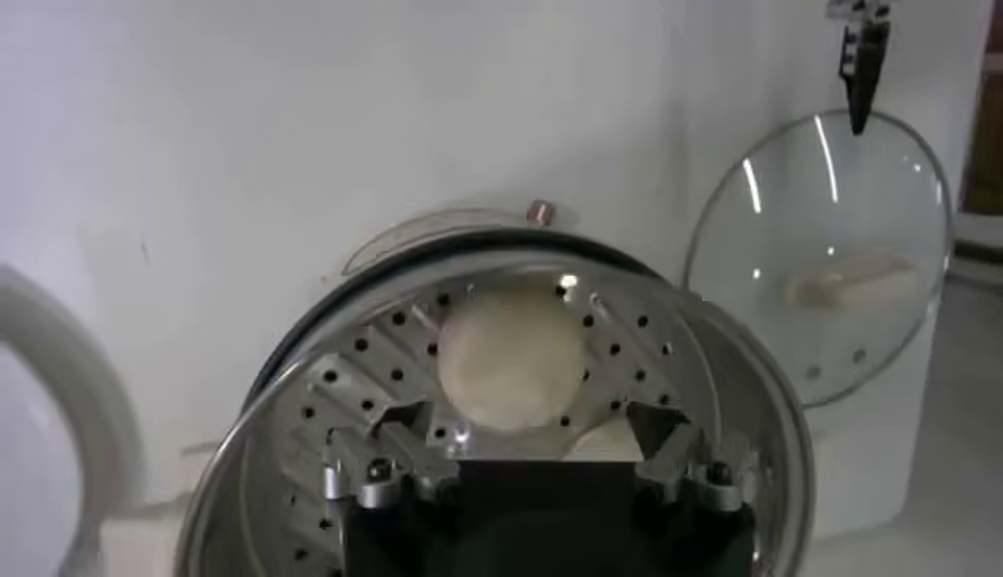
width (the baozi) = 7.2 centimetres
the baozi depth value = 24.1 centimetres
